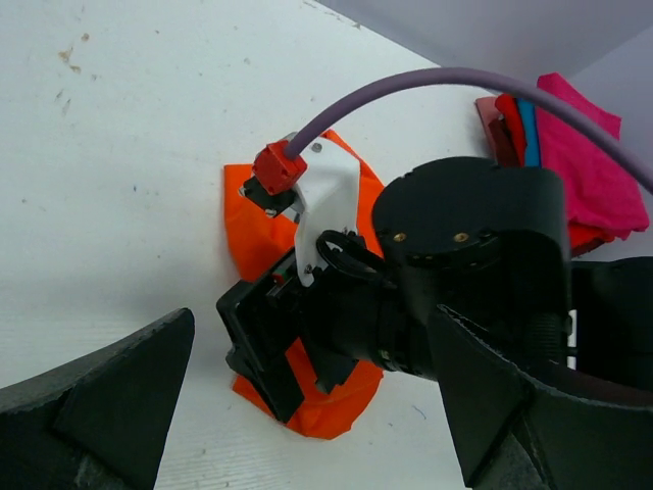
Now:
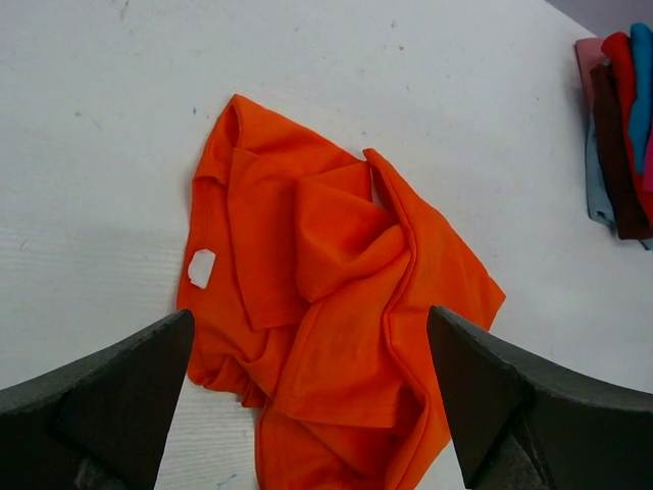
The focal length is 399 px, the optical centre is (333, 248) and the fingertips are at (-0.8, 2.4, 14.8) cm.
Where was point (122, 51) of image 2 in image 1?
[66, 142]
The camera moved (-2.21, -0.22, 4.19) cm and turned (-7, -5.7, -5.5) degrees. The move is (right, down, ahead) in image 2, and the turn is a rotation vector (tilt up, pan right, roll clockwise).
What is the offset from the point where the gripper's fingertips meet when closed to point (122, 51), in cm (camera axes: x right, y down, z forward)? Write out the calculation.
Same point in image 1: (66, 142)
Lens distortion: small, but the point shifts too little to triangulate reliably
Estimated depth ≈ 28.3 cm
Right of the camera ≈ -15.1 cm
Down from the camera ≈ -14.1 cm
From the fingertips = (right, down, depth) - fingertips = (-15.1, -14.1, 28.3) - (-0.8, 2.4, 14.8) = (-14.3, -16.5, 13.5) cm
Between the fingers? no
